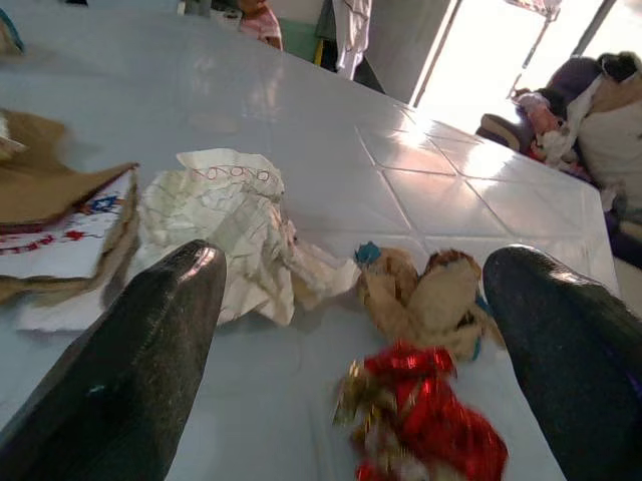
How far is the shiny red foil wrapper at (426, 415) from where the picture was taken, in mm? 138 mm.
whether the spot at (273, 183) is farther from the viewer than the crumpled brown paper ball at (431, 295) Yes.
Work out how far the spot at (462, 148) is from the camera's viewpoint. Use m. 0.545 m.
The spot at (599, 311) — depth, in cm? 6.8 cm.
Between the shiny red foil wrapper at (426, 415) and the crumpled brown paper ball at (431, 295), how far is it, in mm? 73 mm.
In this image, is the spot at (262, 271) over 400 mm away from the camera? No.
